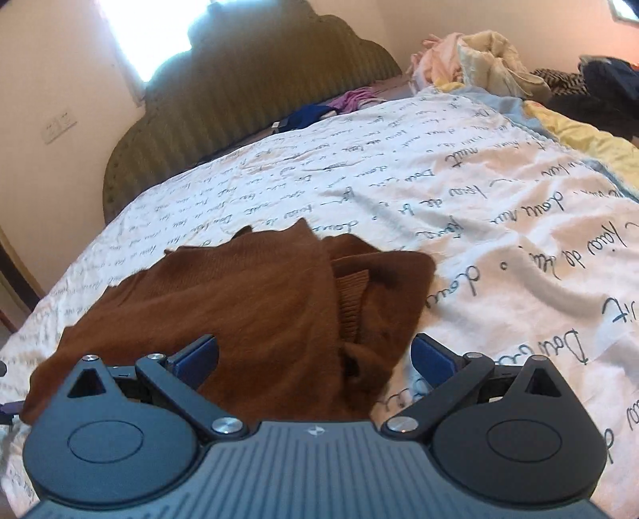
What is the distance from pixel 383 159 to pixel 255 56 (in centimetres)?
128.8

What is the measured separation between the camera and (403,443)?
0.050 meters

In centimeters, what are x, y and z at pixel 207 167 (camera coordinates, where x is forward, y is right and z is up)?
(71.6, -28.2, 26.0)

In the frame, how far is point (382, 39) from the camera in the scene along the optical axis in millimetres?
1748

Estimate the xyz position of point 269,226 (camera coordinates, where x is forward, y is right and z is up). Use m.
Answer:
(0.371, -0.059, 0.051)

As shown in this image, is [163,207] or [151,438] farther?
[163,207]

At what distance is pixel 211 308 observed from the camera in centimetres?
25.2

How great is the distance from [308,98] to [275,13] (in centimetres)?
56.9

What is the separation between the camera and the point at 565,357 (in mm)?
116

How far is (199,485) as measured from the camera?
38mm

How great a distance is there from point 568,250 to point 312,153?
48.9 centimetres

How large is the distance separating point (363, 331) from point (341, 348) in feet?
0.060

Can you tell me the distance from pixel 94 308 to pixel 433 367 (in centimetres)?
45.1

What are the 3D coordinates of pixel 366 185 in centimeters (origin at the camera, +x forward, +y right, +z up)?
(34.7, 6.0, 9.8)

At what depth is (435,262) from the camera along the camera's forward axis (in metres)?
0.197

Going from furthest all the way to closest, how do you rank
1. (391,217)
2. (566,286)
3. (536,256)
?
1. (391,217)
2. (536,256)
3. (566,286)

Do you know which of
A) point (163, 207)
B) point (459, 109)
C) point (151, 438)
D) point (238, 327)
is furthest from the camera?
point (163, 207)

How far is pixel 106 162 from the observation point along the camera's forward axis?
0.996 m

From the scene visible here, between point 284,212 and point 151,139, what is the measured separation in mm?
1067

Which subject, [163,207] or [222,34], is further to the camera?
[222,34]

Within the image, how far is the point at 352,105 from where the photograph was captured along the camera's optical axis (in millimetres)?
1020

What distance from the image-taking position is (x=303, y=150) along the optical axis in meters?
0.591
